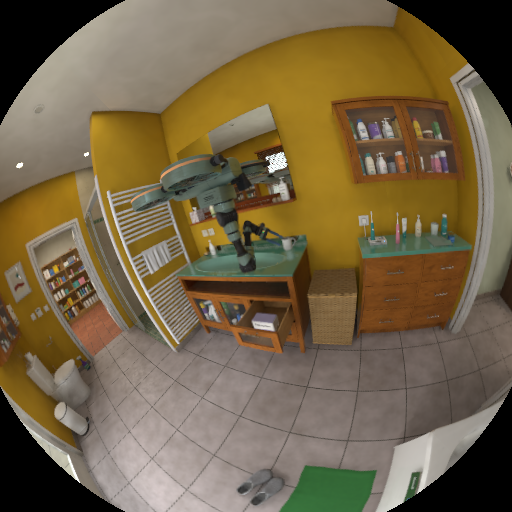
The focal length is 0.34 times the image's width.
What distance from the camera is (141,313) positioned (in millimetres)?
2580

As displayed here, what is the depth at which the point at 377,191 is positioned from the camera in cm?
105.3

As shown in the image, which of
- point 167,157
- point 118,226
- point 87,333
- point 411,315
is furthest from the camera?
point 87,333

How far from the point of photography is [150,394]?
3.674ft

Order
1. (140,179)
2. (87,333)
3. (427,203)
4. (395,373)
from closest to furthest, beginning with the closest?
(395,373), (427,203), (140,179), (87,333)

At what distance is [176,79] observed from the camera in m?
0.972

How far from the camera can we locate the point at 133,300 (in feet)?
8.133

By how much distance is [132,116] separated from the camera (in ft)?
3.824

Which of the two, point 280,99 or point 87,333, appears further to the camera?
point 87,333

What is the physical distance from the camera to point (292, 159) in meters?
1.243

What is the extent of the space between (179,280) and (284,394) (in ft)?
4.792

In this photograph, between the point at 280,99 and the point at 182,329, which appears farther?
the point at 182,329

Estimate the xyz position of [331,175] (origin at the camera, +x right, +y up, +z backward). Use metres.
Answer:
(0.592, 0.632, -1.170)

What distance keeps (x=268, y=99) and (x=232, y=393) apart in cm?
251.2

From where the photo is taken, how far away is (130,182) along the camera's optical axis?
132.5 centimetres

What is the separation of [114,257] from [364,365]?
358.1cm

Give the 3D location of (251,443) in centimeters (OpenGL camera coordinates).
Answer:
(-3.1, -127.1, -67.5)

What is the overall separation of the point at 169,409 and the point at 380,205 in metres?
2.499

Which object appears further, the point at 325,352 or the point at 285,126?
the point at 325,352

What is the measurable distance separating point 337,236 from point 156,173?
6.566ft

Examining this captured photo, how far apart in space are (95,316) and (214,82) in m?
5.499

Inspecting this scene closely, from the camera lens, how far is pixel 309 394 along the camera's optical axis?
965mm

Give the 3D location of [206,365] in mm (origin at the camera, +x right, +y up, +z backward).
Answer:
(-502, -1111, -1466)
